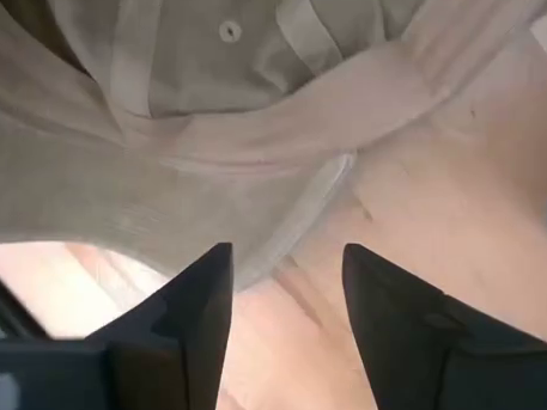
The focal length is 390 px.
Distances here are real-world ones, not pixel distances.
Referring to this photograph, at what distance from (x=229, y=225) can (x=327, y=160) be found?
0.185ft

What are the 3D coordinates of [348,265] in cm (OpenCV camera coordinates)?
(2.1, 1.7, 10.9)

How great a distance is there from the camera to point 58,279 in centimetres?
23.7

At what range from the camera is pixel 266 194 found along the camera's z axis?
184 millimetres

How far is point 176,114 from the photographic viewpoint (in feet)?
0.559

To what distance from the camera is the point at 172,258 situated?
0.632 feet

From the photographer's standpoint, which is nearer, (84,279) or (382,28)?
(382,28)

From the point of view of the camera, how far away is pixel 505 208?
0.172m

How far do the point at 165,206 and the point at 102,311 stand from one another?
96 millimetres

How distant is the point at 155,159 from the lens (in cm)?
18.2

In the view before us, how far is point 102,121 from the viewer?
17.2 cm

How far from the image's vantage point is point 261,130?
0.548ft

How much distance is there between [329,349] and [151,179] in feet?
0.429

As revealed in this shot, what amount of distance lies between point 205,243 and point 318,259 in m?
0.058

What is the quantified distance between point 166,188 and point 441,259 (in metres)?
0.134

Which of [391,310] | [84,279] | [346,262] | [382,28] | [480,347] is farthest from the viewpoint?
[84,279]

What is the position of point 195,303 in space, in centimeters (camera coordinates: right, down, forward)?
(-1.4, 1.8, 6.9)

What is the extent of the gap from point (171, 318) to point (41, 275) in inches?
8.64

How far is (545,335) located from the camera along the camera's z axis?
0.608ft

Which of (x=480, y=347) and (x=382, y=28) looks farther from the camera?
(x=382, y=28)

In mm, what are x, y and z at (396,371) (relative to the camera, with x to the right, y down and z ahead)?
(25, 34, 80)

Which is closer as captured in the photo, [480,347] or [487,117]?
[480,347]

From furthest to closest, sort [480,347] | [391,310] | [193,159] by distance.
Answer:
[193,159]
[391,310]
[480,347]
